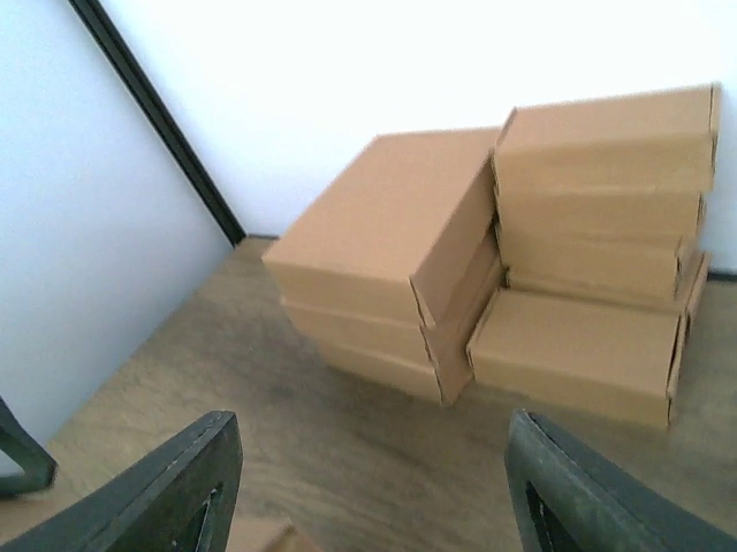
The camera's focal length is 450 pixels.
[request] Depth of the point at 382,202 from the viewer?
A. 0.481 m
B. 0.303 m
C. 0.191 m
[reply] A
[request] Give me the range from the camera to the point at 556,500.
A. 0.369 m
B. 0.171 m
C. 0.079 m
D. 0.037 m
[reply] C
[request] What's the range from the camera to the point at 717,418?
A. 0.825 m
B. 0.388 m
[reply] B
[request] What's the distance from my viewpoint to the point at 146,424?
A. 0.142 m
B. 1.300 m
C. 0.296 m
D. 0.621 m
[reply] D
